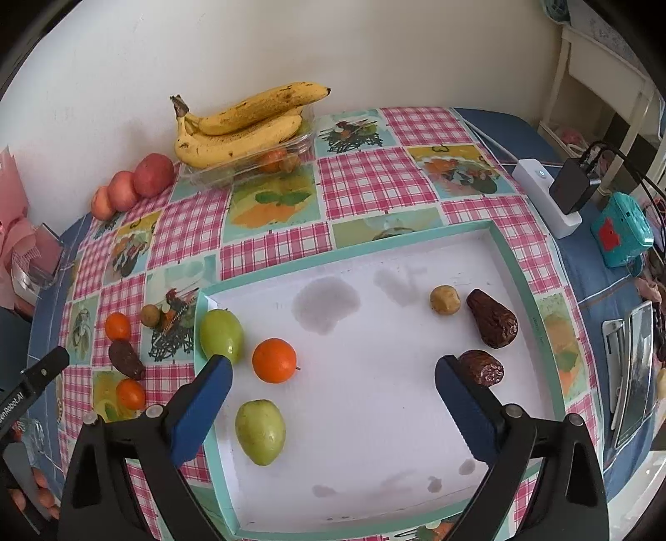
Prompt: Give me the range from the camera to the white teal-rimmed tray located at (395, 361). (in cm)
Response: Roughly 19.7 cm.

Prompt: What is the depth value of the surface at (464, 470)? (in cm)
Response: It's about 14.8 cm away.

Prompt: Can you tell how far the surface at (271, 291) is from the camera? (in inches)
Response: 9.3 in.

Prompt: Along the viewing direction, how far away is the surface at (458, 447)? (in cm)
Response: Somewhere near 15.8 cm.

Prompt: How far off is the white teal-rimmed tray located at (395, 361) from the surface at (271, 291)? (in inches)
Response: ~5.0 in

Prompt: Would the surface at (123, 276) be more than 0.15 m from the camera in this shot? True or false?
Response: True

